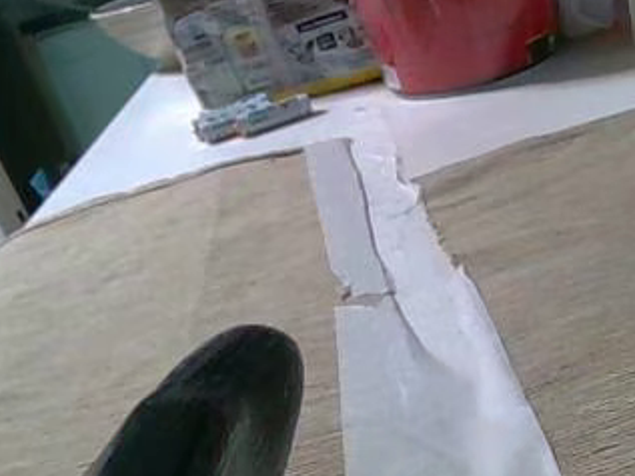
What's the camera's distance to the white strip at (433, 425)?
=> The distance from the camera to the white strip at (433, 425) is 7.2in.
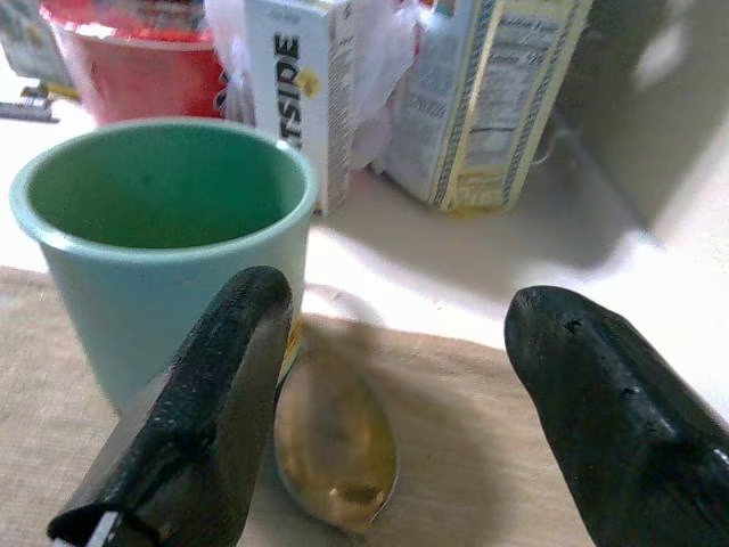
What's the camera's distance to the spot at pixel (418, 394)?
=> The distance from the camera to the spot at pixel (418, 394) is 6.8in.
